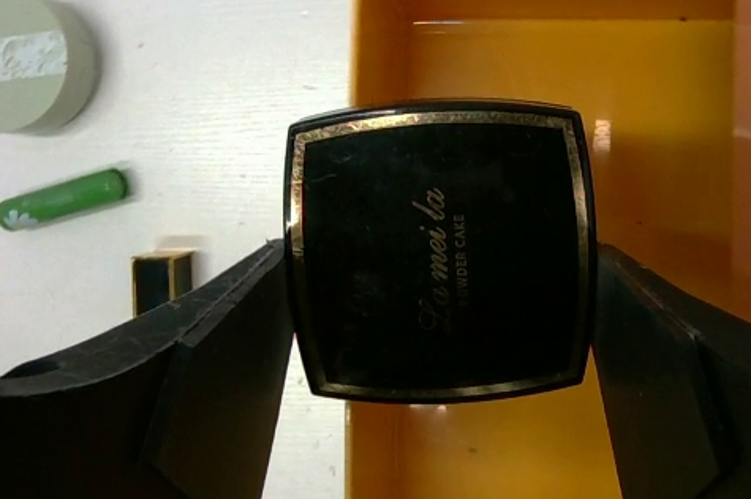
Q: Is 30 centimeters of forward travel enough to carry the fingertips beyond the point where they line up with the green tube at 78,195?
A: yes
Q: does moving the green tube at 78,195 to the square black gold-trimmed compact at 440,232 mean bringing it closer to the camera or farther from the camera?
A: closer
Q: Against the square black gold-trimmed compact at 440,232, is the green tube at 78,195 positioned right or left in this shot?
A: left
